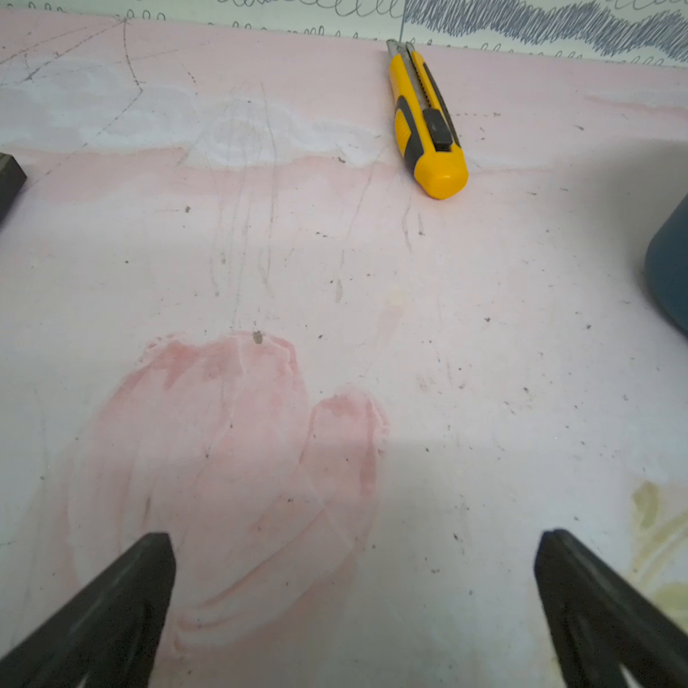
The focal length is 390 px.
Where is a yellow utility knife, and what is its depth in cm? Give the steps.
Location: (429, 144)
Edges: (394, 127), (447, 109)
Span in the image = √((447 - 394)² + (127 - 109)²) = 56 px
Real span ≈ 3.4 cm
Depth = focal length × real span / span in the image = 390 × 3.4 / 56 = 23.7 cm
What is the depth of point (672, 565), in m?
0.135
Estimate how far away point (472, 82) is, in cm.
30.4
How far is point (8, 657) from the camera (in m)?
0.061
